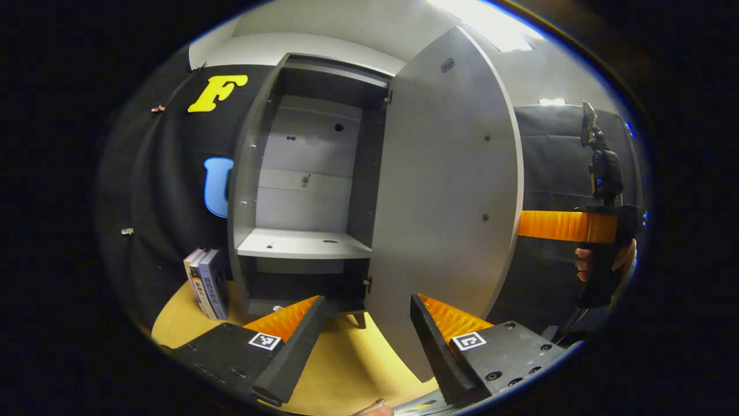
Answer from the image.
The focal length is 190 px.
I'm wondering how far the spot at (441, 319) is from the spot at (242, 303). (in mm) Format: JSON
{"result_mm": 480}
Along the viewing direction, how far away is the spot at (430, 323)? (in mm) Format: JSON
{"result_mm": 91}
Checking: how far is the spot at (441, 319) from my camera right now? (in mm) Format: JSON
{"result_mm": 94}
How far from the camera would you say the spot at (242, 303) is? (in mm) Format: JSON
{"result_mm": 333}
